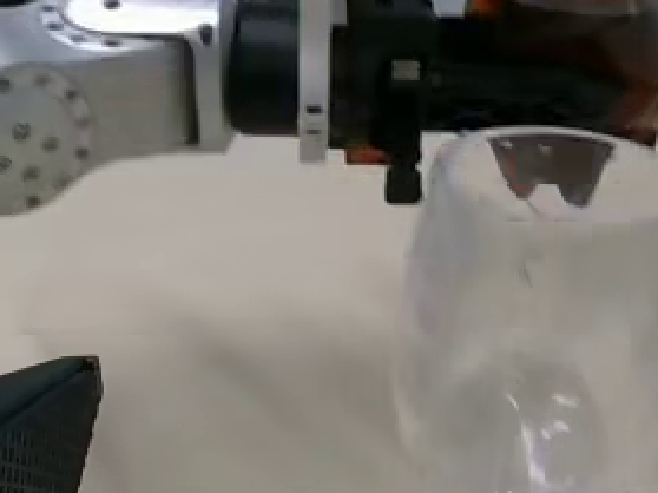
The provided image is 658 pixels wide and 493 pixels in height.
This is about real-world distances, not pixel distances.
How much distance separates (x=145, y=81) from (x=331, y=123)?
0.07 m

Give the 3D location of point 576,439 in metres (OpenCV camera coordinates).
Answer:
(0.053, 0.042, 0.200)

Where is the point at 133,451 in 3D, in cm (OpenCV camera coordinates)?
(-8.2, 8.6, 38.5)

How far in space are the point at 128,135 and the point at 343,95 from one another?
0.254ft

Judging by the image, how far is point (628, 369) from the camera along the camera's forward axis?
0.634ft

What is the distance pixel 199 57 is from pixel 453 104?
0.09 m

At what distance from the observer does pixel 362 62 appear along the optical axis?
0.32 m

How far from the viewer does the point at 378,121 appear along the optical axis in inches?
12.74

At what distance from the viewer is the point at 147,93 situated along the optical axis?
0.32 meters

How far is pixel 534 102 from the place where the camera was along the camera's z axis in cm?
31.9

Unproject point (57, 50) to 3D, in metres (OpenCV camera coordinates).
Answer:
(-0.089, -0.065, 0.309)

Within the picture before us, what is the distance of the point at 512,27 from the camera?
0.31 m

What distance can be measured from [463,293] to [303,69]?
0.14 meters

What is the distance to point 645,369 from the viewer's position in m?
0.19

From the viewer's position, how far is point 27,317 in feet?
1.55

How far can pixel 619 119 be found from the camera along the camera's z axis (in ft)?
1.06

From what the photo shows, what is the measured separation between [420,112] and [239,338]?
185 millimetres
